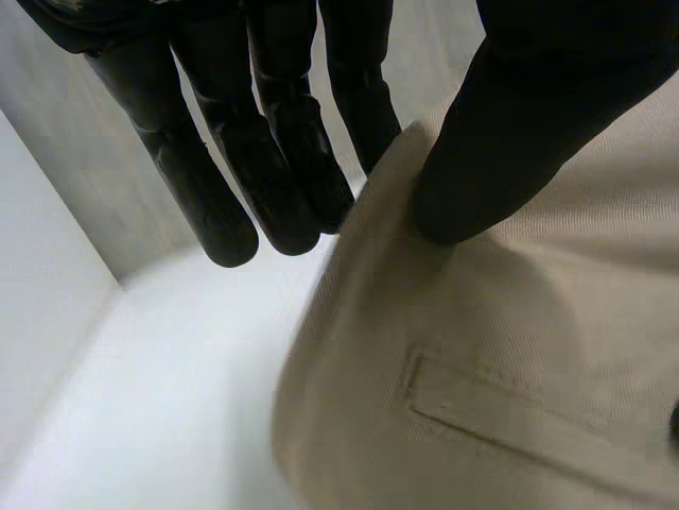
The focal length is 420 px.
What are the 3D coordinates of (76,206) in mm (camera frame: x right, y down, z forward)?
(-366, -72, 574)

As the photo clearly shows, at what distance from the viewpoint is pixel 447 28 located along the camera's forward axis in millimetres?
590

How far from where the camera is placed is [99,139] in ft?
1.805

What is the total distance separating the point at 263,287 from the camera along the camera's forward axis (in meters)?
0.432

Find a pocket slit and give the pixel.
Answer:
(499, 409)

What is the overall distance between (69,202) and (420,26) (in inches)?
21.52

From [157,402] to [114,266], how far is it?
0.368 metres

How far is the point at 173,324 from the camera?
426 mm

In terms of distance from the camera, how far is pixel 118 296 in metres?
0.569

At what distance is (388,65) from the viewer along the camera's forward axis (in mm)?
593

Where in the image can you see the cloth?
(508, 351)

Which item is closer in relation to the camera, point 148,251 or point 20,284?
point 20,284

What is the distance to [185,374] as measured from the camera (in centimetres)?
33.8

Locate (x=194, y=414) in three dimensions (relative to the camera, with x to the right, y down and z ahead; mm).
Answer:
(-101, 108, 288)

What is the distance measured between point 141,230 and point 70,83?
0.671 ft

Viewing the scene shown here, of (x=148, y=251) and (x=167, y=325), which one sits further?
(x=148, y=251)

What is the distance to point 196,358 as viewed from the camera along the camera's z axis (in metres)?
0.353

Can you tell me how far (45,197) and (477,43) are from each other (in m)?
0.632

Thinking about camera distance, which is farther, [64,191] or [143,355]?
[64,191]
